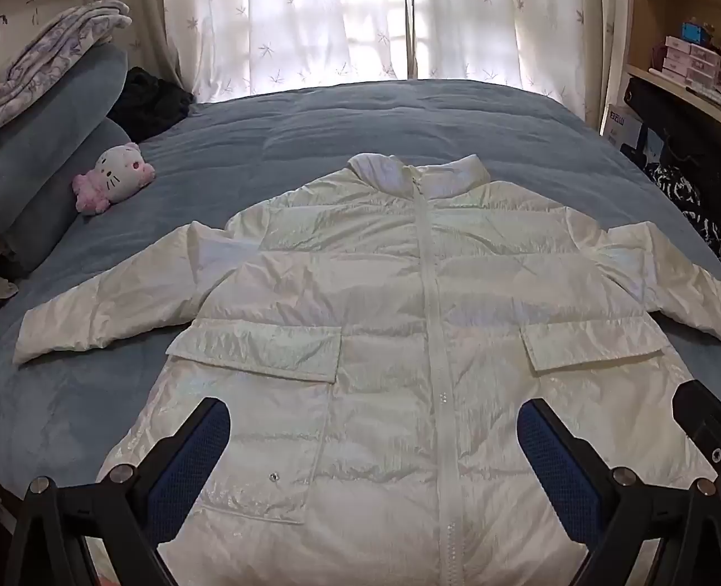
So how far away from us is the white puffer jacket at pixel (383, 317) in this picture? Reply in plain English.
Answer:
Measured from the camera, the white puffer jacket at pixel (383, 317) is 339 millimeters away.
Point to the small pink-and-white plush cat.
Answer:
(116, 178)
Measure how far the point at (592, 233) and the point at (270, 145) are from each other. Reply in plain English.
Answer:
The point at (592, 233) and the point at (270, 145) are 708 millimeters apart.
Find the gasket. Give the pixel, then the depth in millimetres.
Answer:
I'd need a view that shows the gasket, and this one doesn't.
